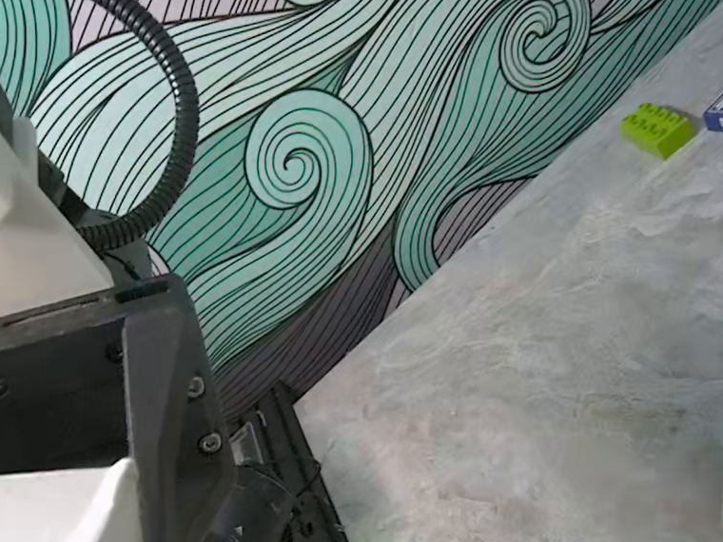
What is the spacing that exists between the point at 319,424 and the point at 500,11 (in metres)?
0.465

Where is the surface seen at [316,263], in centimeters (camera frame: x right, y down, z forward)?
(-6.0, -0.4, 79.1)

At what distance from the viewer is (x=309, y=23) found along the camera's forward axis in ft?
2.324

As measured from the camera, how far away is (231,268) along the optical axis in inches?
29.74

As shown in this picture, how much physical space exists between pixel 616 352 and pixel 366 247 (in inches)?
13.15

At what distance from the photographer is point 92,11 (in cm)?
62.2

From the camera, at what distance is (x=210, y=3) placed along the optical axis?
666mm

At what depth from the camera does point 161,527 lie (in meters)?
0.133

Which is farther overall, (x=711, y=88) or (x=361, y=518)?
(x=711, y=88)

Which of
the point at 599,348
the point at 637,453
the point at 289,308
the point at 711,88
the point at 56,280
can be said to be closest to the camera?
the point at 56,280

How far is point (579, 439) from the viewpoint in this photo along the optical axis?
0.510 metres

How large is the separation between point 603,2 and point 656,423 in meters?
0.504

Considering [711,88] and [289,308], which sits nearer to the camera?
[711,88]

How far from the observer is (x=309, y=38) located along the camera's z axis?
712 mm

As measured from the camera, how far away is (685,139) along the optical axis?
26.91 inches

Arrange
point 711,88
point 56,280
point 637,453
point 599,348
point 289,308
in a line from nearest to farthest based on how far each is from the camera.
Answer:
point 56,280
point 637,453
point 599,348
point 711,88
point 289,308

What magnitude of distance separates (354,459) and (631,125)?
1.347 ft

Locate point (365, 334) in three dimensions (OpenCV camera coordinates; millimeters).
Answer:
(0, 80, 840)

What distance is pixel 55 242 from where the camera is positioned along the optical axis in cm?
18.2

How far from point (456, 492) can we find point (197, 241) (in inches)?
15.24

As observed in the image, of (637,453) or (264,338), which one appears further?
(264,338)

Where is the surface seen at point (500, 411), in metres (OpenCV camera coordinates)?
(0.115, 0.116, 0.575)

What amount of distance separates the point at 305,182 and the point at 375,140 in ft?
0.294
